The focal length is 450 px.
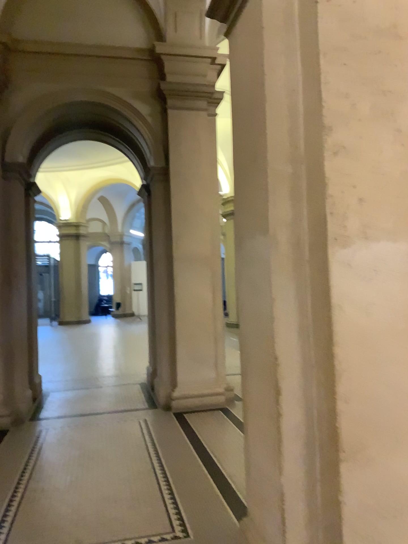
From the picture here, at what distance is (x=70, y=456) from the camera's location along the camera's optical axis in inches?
163

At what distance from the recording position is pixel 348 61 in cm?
200

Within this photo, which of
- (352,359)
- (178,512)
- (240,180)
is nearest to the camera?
(352,359)

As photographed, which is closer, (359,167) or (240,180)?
(359,167)

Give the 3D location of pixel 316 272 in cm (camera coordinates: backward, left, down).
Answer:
(-205, -51, 3)

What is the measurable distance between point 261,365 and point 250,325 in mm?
218

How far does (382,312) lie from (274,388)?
1.94 ft

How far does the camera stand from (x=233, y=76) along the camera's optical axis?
7.66ft

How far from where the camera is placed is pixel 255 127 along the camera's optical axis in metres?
2.29

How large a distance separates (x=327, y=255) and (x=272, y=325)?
1.33ft

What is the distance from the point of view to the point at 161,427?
4910 millimetres

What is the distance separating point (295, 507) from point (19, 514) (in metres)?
2.14

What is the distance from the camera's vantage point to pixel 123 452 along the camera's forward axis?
4.22 meters

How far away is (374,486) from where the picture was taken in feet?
6.36

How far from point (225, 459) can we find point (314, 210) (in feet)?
9.25

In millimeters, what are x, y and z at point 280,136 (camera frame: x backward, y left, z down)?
(-2123, -363, -610)

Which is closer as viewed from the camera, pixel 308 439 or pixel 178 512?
pixel 308 439

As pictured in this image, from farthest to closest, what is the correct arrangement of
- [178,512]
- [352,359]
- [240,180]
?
[178,512] > [240,180] > [352,359]

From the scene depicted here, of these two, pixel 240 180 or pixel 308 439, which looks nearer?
pixel 308 439

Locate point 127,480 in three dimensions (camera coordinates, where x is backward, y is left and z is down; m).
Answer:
(-3.65, 0.61, 1.73)

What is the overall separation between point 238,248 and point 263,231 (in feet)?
0.67

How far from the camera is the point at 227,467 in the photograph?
3854mm

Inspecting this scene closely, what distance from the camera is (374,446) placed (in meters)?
1.95
